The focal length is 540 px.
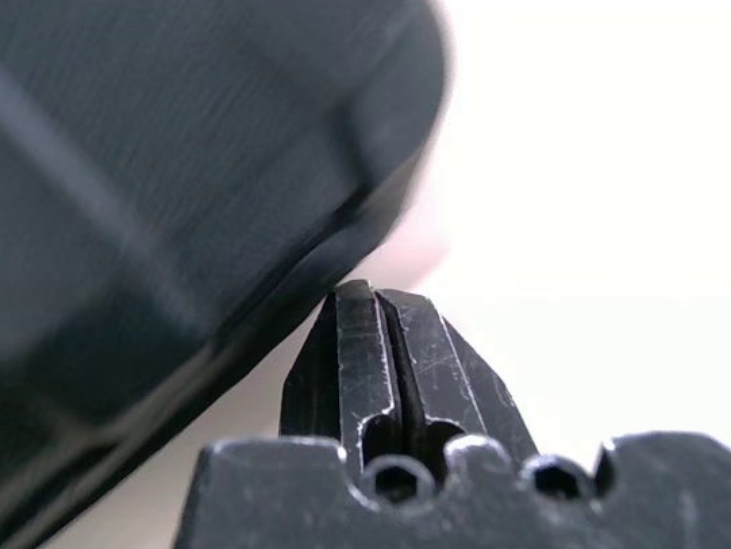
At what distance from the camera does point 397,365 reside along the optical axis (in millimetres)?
72

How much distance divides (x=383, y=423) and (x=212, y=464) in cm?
2.1

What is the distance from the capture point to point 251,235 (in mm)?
61

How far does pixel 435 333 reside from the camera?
74 mm

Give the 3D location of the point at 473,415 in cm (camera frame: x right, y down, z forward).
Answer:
(1.3, 1.7, 6.3)

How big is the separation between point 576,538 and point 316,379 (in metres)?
0.03

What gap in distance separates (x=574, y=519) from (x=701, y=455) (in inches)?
0.66

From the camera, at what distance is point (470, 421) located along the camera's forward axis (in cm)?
6.2

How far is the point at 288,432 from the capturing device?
6.5cm

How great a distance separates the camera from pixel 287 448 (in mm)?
54

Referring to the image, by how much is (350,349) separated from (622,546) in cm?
3.7

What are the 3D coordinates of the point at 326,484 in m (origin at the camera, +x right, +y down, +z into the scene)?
(-0.004, 0.020, 0.051)

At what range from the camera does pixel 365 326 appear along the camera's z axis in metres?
0.07

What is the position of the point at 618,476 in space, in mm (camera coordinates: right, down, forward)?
(25, 20, 53)

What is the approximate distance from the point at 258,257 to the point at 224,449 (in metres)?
0.02

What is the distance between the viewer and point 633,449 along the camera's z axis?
0.182 ft

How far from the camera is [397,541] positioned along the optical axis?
46 mm
